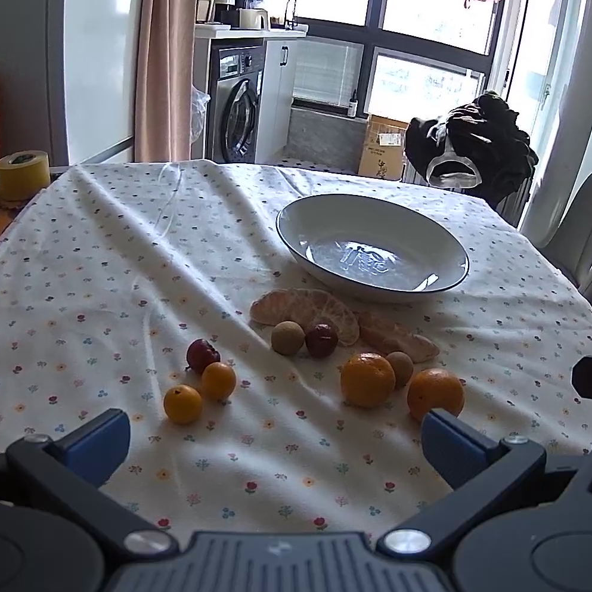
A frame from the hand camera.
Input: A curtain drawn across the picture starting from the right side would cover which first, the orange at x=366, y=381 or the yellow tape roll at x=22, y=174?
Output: the orange
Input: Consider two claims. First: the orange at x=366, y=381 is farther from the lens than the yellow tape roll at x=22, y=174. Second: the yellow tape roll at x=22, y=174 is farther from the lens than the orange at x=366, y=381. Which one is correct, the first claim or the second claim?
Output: the second claim
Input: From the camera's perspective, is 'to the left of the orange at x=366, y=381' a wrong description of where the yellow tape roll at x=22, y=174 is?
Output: no
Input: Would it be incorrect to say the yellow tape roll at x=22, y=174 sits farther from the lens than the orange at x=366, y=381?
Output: no
